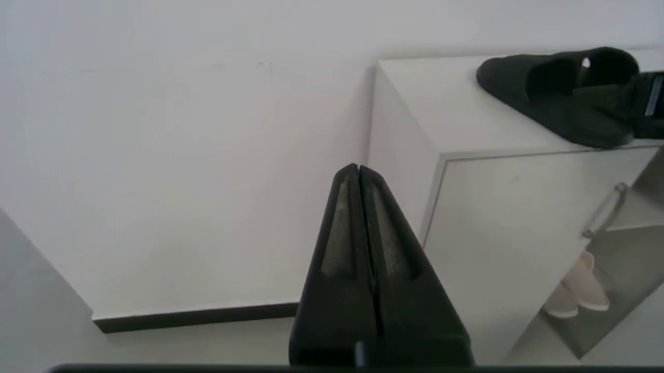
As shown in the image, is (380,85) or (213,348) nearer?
(380,85)

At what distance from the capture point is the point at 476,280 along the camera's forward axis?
448 mm

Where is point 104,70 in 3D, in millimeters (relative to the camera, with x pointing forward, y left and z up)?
(456, 308, 163)

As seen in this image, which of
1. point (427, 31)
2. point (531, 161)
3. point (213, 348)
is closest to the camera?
point (531, 161)

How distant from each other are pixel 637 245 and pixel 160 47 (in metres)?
0.810

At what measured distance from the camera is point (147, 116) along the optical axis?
503 millimetres

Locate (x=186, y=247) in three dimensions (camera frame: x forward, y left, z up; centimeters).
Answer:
(68.1, 29.3, -11.3)

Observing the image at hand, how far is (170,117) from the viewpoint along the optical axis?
509 mm

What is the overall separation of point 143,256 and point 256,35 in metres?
0.499

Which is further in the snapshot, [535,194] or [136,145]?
[136,145]

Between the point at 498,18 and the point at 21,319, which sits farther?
the point at 21,319

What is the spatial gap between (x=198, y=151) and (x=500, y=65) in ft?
1.486

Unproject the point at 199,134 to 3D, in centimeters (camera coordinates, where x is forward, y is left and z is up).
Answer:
(53.2, 20.7, 9.0)

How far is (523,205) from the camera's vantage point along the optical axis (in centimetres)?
36.7

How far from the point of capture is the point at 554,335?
73.3 centimetres

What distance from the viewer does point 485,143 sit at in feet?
1.052

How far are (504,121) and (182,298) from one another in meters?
0.757

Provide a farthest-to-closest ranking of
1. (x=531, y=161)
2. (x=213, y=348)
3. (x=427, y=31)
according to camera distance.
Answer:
(x=213, y=348), (x=427, y=31), (x=531, y=161)

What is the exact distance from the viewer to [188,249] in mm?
686

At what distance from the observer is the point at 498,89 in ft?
1.272

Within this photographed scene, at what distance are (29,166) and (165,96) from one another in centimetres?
25.9

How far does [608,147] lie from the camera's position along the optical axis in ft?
1.028

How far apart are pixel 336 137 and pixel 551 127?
31.4 cm
